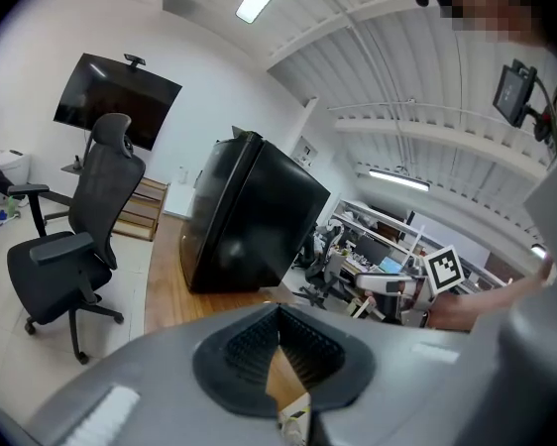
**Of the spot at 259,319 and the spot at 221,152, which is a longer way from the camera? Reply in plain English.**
Checking the spot at 259,319 against the spot at 221,152, the farther from the camera turns out to be the spot at 221,152.

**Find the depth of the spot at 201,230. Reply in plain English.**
The estimated depth of the spot at 201,230 from the camera is 0.386 m.

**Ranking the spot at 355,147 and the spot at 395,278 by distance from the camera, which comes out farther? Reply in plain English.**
Between the spot at 355,147 and the spot at 395,278, the object deeper in the scene is the spot at 355,147.

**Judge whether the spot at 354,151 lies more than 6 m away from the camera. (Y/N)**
N

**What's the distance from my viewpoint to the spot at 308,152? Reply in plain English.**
The spot at 308,152 is at a depth of 2.320 m.

